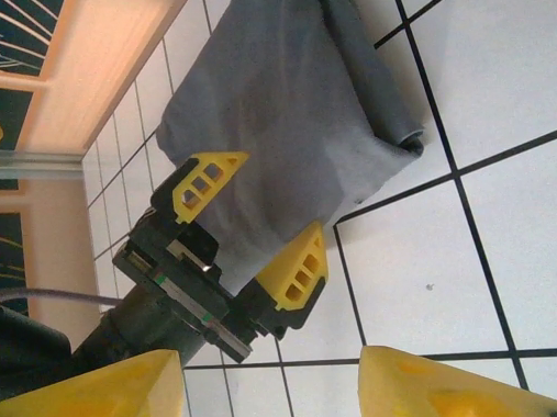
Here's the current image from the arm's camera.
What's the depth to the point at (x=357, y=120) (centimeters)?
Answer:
24.6 centimeters
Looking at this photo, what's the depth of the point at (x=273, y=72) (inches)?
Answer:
12.8 inches
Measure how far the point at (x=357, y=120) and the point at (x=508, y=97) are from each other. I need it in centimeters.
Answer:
7.6 centimeters
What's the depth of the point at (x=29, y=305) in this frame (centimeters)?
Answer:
75.4 centimeters
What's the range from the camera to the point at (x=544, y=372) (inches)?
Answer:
8.5 inches
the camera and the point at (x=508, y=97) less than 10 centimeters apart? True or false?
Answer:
false
